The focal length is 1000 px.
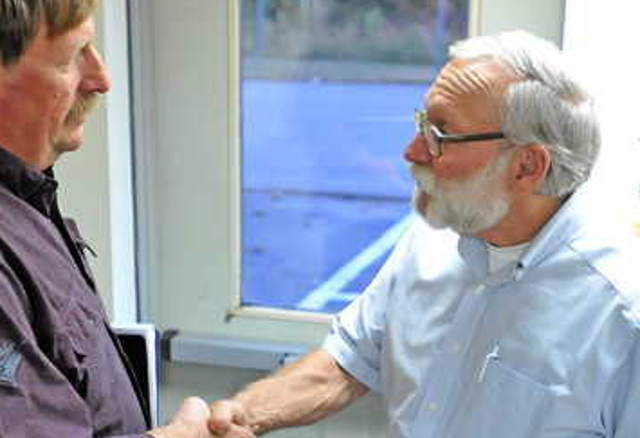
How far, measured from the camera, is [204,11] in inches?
92.8

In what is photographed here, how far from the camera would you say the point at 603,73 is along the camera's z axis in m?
2.09

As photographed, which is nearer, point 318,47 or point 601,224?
point 601,224

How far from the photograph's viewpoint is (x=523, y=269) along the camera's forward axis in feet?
4.91

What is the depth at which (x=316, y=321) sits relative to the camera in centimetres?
250

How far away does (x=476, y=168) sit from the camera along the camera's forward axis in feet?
4.85

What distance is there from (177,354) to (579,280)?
1309mm

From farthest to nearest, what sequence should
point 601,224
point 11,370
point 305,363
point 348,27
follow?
point 348,27, point 305,363, point 601,224, point 11,370

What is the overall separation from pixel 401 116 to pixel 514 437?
1.07 m

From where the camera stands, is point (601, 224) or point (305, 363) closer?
point (601, 224)

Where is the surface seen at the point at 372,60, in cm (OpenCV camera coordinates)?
(12, -37, 235)

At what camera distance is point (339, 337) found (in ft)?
6.00

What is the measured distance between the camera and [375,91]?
93.1 inches

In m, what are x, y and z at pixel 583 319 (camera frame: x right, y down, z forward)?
(0.37, 0.14, 1.44)

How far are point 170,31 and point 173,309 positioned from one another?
0.71 m

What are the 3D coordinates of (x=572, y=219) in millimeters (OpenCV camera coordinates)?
(365, 0, 1492)

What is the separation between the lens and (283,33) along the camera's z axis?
2.37 meters

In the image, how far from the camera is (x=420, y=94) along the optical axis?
7.73 feet

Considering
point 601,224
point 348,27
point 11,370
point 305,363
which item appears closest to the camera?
point 11,370

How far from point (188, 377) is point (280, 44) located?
2.90 ft

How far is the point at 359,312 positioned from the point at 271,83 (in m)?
0.80

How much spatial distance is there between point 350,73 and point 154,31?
19.1 inches

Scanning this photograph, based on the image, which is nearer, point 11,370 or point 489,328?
point 11,370
